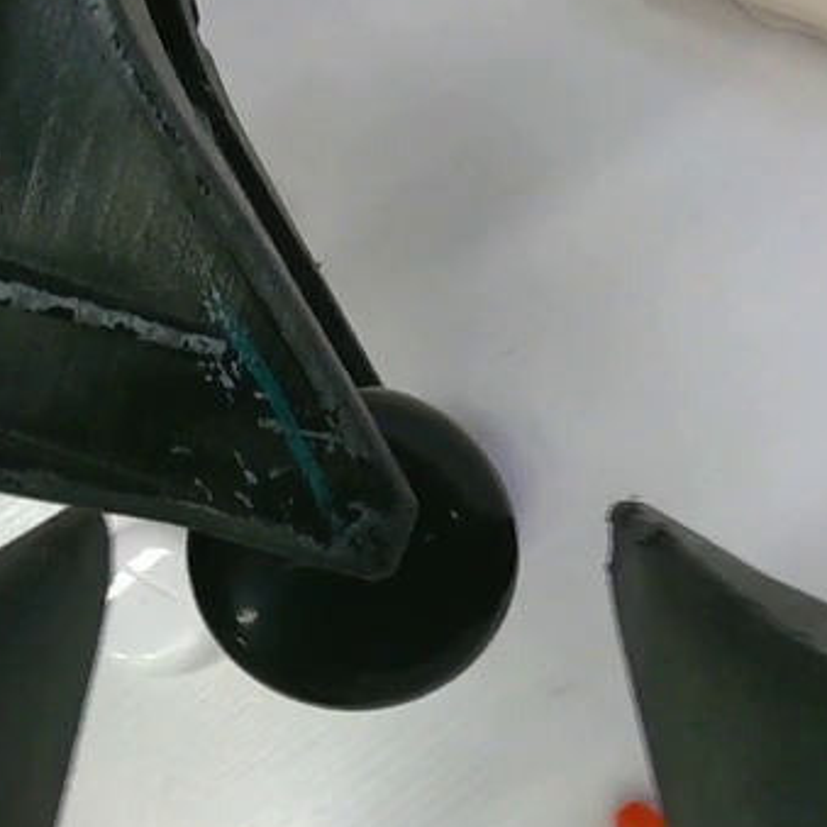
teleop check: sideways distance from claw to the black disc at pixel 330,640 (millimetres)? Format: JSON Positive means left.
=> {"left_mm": 4}
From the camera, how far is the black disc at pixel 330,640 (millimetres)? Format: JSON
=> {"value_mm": 137}
